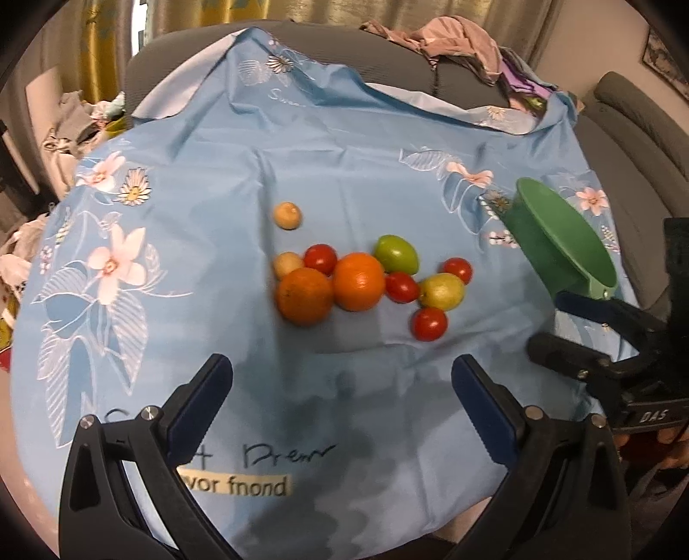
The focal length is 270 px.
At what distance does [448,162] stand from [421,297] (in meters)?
0.255

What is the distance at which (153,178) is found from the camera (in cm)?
23.7

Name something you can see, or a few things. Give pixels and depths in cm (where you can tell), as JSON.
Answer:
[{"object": "blue flowered cloth", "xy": [215, 181], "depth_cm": 24.6}, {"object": "grey sofa", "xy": [633, 142]}, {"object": "empty green bowl", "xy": [560, 241]}, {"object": "green fruit", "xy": [396, 254], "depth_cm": 22.6}, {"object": "yellow-green fruit", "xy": [442, 292], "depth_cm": 20.6}]

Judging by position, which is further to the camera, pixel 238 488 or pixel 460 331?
pixel 460 331

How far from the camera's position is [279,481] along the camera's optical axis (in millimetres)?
118

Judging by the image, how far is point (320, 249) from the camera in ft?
0.711

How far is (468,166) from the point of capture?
414mm

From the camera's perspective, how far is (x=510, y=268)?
25.2 centimetres

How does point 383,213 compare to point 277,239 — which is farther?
point 383,213

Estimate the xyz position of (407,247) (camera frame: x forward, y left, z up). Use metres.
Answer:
(0.230, -0.055, 0.030)

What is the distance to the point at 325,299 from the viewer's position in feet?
0.596

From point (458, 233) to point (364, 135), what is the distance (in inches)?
9.15

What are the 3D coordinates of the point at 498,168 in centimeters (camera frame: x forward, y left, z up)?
(46.6, -33.2, 24.6)

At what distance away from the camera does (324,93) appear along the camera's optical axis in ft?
1.486

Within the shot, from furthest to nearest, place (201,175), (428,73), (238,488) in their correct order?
(428,73)
(201,175)
(238,488)

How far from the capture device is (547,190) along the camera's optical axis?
312 millimetres

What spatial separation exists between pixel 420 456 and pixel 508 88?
88.5 centimetres

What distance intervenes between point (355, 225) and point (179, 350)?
20.4cm
